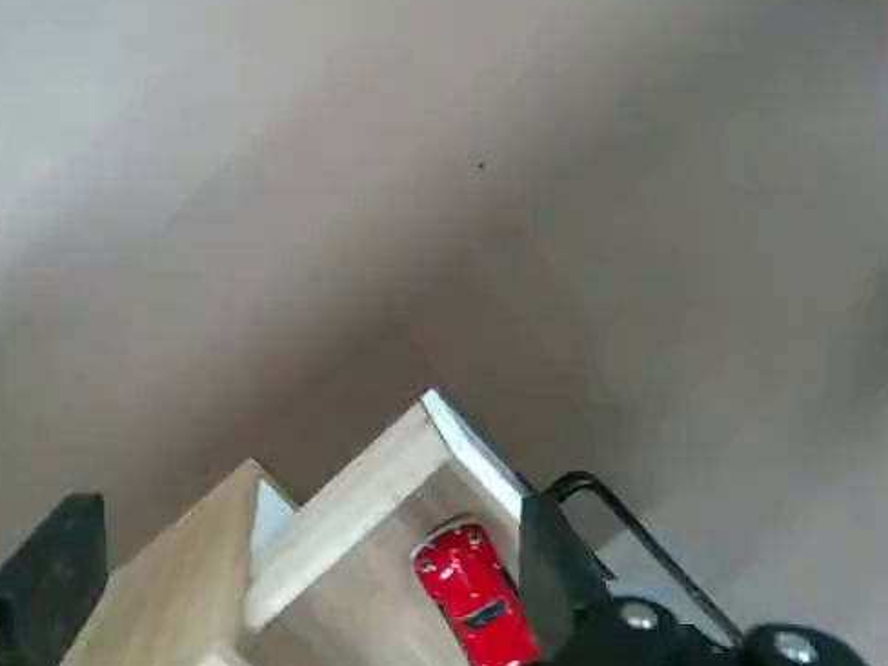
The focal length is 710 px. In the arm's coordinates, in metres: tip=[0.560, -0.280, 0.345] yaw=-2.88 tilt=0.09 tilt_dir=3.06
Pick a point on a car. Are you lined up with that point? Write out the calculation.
Car: pixel (463, 575)
Spot straight below the gripper: (307, 273)
Error right in the picture: about 0.081 m
Error up in the picture: about -0.147 m
Picture right, in the arm's axes = (cos(yaw), sin(yaw)) = (cos(-2.88), sin(-2.88)) = (-0.966, -0.259)
Picture up, in the arm's axes = (-sin(yaw), cos(yaw)) = (0.259, -0.966)
Move = error right * picture right + error up * picture up = 0.081 * (-0.966, -0.259) + (-0.147) * (0.259, -0.966) = (-0.116, 0.121) m
Target = tip + move = (0.560, -0.280) + (-0.116, 0.121) = (0.444, -0.159) m
Length of the move = sqrt((-0.116)^2 + 0.121^2) = 0.168 m
Lined up (within 0.02 m)? 0.168 >= 0.02, so no
